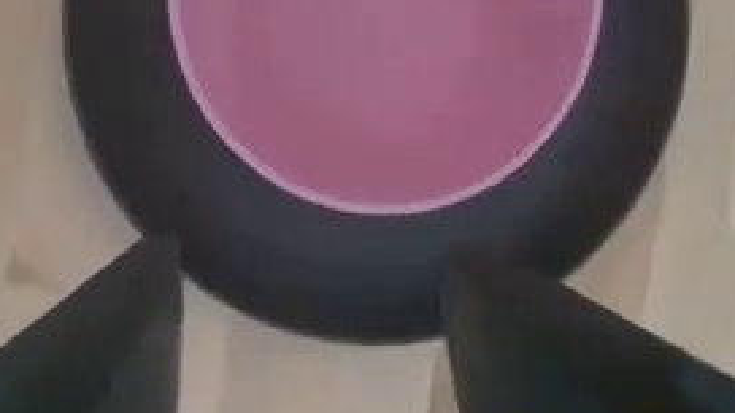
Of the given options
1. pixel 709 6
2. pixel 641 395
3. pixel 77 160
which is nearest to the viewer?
pixel 641 395

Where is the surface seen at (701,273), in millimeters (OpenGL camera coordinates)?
(151, -30, -432)

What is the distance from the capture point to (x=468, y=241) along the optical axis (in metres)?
0.373

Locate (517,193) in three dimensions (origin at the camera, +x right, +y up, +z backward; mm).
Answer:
(60, 6, -377)

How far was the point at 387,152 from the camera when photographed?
0.338 metres

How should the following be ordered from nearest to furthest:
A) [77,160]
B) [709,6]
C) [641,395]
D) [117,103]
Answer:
[641,395] < [117,103] < [77,160] < [709,6]

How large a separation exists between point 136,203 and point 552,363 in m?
0.263

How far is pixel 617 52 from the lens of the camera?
37.5 cm

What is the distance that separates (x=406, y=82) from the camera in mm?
354

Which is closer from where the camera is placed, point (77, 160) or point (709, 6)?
point (77, 160)

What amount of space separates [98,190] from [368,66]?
0.399 feet

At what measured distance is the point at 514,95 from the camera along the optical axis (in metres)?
0.327

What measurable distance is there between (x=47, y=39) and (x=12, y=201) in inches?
2.67

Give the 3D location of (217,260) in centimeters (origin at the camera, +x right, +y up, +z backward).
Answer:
(-5.9, -2.1, -33.6)

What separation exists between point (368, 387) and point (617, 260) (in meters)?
0.127

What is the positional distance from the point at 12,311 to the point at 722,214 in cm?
32.1

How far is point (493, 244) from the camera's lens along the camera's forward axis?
373mm

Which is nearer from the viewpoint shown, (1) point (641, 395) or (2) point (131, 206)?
(1) point (641, 395)

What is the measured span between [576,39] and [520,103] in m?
0.029

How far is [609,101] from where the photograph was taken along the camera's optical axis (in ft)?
1.240

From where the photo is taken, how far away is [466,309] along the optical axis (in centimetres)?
10.1

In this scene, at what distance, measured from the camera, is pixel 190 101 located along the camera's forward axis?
1.047 ft

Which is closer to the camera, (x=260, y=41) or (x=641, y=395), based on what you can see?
(x=641, y=395)
